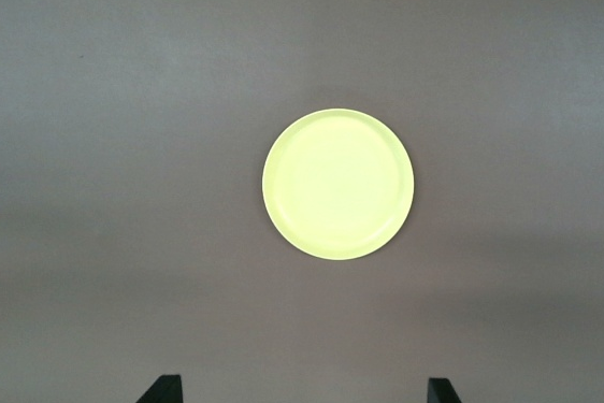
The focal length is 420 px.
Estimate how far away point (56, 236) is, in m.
0.56
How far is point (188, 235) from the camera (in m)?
0.55
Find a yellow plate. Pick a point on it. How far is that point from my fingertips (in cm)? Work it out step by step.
Where the fingertips would meet: pixel (309, 388), depth ≈ 16.4 cm
Yellow plate: pixel (338, 173), depth ≈ 52.1 cm
Ahead = object depth - fingertip depth = 52.1 - 16.4 = 35.7 cm
Right of the fingertips ≈ 1.2 cm
Down from the fingertips ≈ -13.9 cm
Distance = √(ahead² + right² + down²) = √(35.7² + 1.2² + (-13.9)²) = 38.3 cm
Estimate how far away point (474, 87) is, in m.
0.49
